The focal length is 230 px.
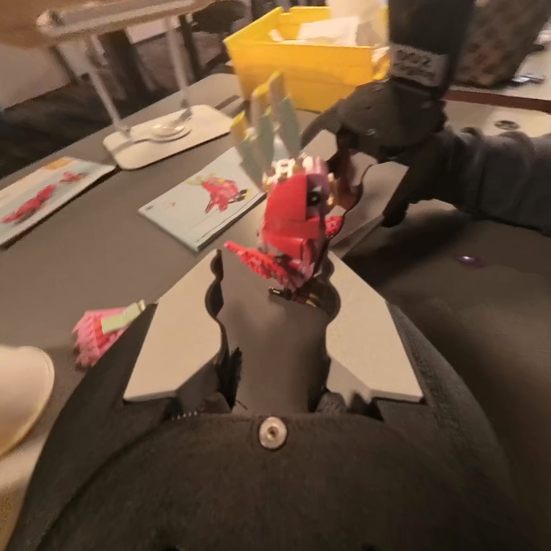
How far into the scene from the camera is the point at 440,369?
68 millimetres

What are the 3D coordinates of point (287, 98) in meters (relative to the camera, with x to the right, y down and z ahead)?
(0.005, -0.077, 0.101)

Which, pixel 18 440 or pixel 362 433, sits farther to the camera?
pixel 18 440

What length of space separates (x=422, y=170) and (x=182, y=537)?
21.0 centimetres

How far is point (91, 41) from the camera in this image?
9.955 feet

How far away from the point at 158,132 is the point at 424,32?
441mm

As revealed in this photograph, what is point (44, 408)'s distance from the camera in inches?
7.14

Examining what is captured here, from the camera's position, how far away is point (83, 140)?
1.502 ft

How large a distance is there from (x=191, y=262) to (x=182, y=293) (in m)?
0.175

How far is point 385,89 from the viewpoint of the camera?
0.182 m

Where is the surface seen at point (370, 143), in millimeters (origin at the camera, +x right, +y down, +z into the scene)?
(74, -103, 181)

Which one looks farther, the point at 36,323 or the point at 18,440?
the point at 36,323

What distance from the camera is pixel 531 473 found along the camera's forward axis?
0.145 meters

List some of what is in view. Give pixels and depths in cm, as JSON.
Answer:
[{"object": "yellow bin", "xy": [298, 65], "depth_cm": 41.0}, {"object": "instruction booklet", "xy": [203, 203], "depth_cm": 31.8}, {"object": "dark table", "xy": [89, 238], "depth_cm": 29.3}]

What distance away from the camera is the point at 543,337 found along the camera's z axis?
0.191 metres

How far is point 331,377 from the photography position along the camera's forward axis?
0.072 m

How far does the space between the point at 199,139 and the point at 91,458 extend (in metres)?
0.481

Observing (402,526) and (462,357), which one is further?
(462,357)
